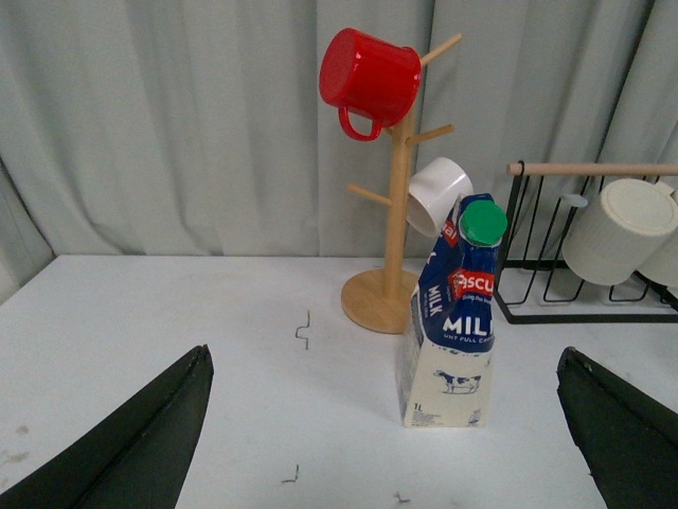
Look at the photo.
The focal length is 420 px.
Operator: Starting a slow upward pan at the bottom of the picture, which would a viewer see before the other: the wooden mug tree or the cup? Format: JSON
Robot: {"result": "the wooden mug tree"}
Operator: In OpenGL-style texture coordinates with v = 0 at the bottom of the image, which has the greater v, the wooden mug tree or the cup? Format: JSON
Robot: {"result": "the cup"}
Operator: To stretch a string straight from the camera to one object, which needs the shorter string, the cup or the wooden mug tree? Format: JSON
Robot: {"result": "the cup"}
